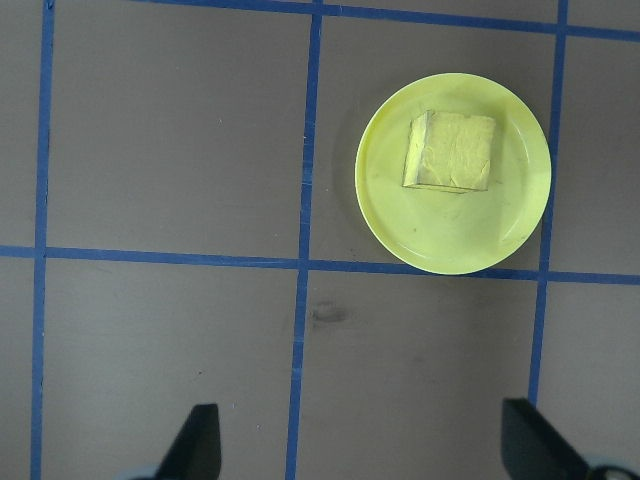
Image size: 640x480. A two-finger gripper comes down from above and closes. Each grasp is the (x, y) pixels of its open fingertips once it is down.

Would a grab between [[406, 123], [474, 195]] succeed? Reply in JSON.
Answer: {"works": true}

